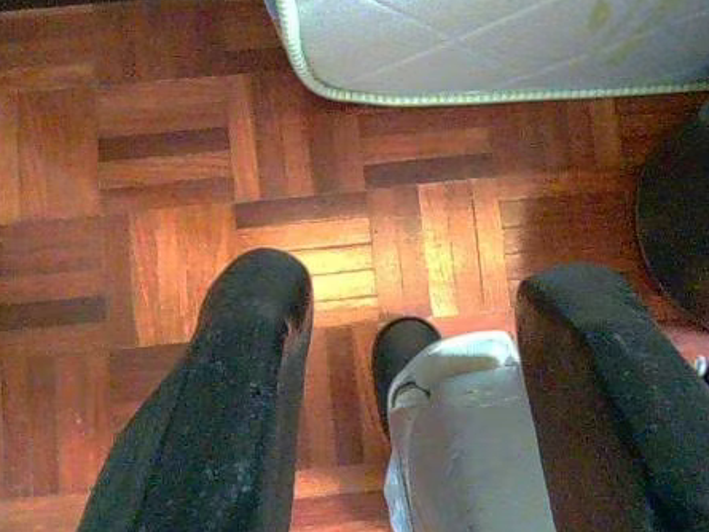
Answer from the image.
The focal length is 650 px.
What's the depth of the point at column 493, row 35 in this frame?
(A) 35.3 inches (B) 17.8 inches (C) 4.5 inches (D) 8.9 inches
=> B
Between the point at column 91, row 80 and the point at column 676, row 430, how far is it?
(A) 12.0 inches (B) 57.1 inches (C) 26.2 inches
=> C
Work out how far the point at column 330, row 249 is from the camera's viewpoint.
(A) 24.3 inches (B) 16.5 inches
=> A
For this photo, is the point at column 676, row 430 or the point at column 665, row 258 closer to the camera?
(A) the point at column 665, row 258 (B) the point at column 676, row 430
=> B
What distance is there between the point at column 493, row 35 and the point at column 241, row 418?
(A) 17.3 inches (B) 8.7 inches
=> A
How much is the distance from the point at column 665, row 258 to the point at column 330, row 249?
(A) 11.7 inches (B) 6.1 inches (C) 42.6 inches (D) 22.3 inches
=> A
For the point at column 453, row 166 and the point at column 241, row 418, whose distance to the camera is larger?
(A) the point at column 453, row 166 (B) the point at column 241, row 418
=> A
